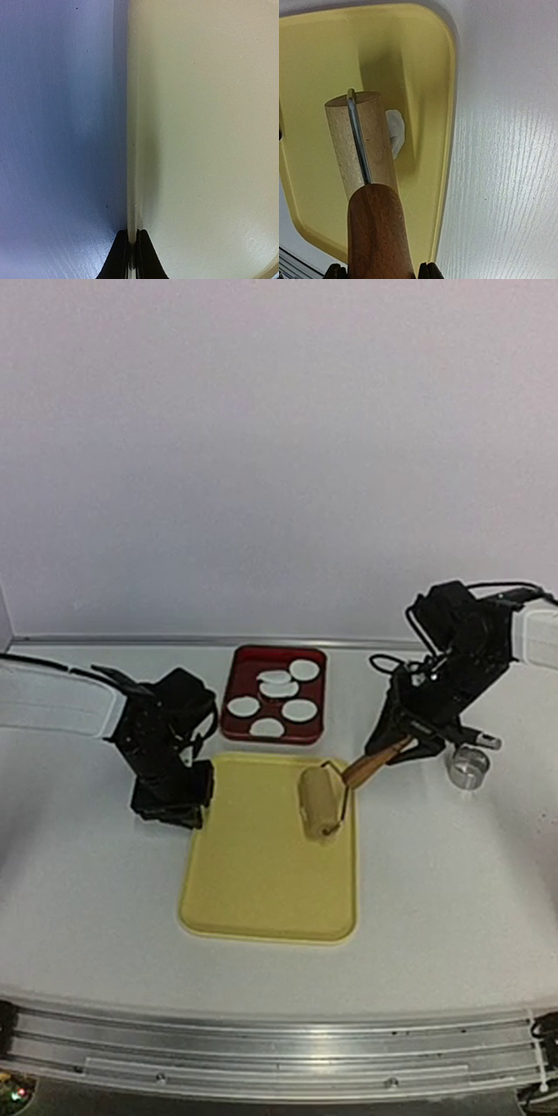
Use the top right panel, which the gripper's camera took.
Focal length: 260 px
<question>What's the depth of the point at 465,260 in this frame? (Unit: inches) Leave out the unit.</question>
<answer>9.4</answer>
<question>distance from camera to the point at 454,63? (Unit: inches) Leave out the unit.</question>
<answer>6.9</answer>
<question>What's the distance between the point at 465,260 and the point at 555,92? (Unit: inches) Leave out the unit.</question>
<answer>6.9</answer>
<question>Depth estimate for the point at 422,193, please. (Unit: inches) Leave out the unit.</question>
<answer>9.0</answer>
